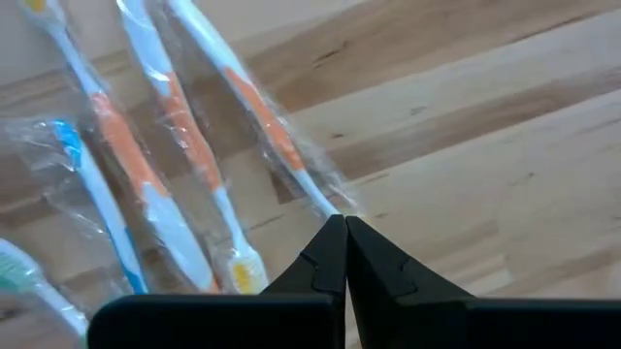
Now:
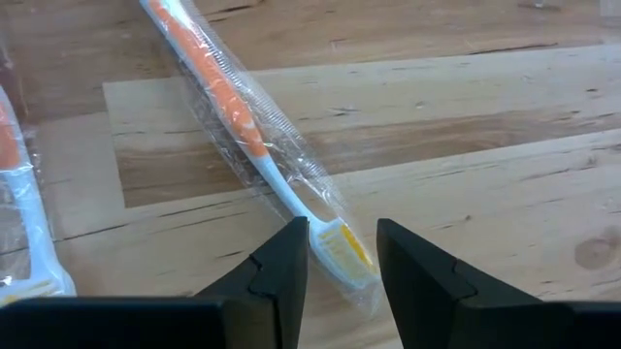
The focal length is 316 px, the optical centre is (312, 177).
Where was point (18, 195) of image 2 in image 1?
[220, 205]
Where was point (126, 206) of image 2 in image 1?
[280, 203]
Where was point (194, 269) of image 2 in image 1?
hidden
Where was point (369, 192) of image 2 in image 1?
[444, 167]
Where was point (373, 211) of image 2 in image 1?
[449, 181]
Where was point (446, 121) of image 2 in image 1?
[498, 101]
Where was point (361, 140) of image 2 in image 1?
[432, 129]
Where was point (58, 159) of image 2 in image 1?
[237, 179]
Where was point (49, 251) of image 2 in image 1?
[241, 238]
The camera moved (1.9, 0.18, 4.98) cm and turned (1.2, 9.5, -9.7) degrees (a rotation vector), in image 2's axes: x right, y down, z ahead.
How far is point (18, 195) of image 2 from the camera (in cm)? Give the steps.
In image 1: (220, 205)
Lens distortion: small
Corrected for the turn = (220, 205) rotated by (-1.2, -9.5, 9.7) degrees = (155, 192)
Parallax in x = 155 − 18 = 137 px
Pixels from centre = 155 − 312 = -157 px
Depth = (focal length × move right − pixels from centre × move ahead) ÷ parallax = (316 × 1.9 − (-157) × 4.98) ÷ 137 = (600.4 − (-781.86)) ÷ 137 = 1382.26 ÷ 137 = 10.1 cm
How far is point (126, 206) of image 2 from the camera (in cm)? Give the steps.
In image 1: (280, 203)
Lens distortion: small
Corrected for the turn = (280, 203) rotated by (-1.2, -9.5, 9.7) degrees = (221, 200)
Parallax in x = 221 − 126 = 95 px
Pixels from centre = 221 − 312 = -91 px
Depth = (focal length × move right − pixels from centre × move ahead) ÷ parallax = (316 × 1.9 − (-91) × 4.98) ÷ 95 = (600.4 − (-453.18)) ÷ 95 = 1053.58 ÷ 95 = 11.1 cm
